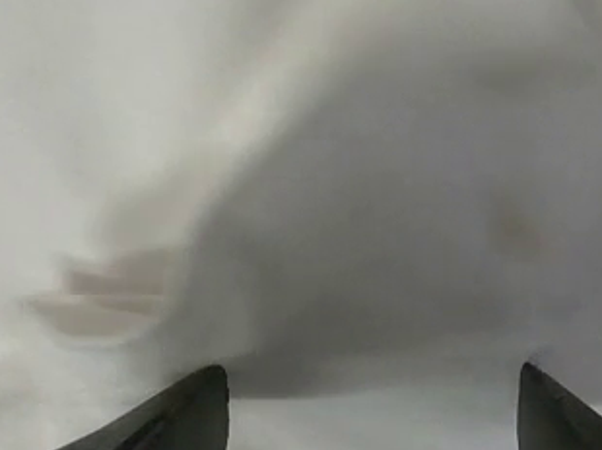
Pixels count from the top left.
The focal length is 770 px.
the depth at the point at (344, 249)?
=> 14.8 cm
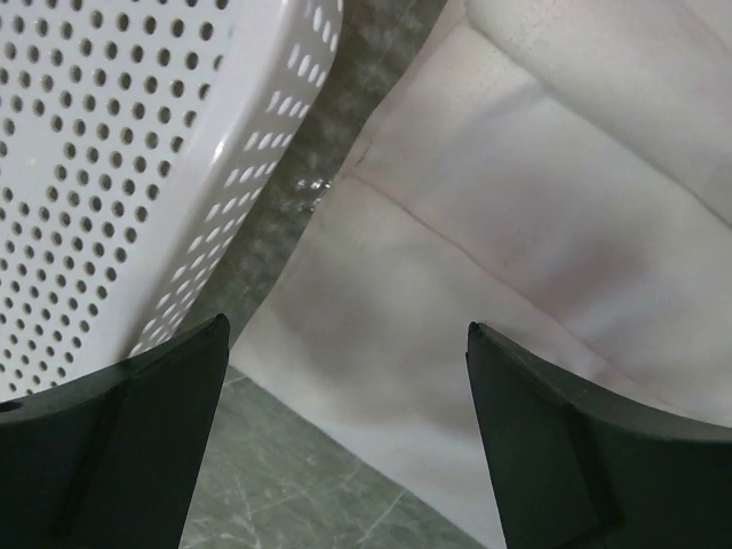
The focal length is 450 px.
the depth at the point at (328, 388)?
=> 19.0 cm
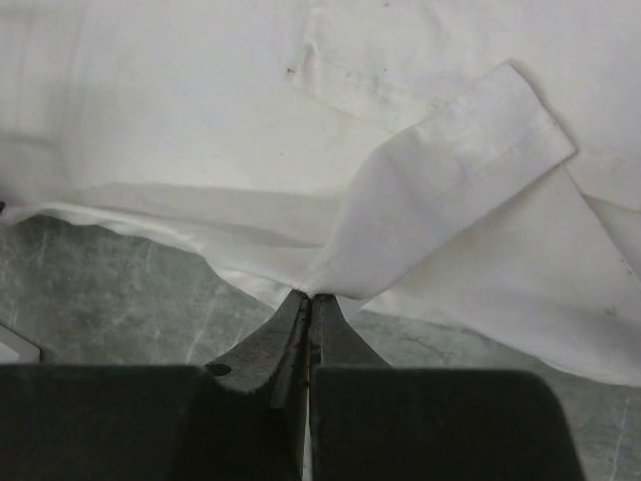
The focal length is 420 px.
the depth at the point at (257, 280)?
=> 24.8 cm
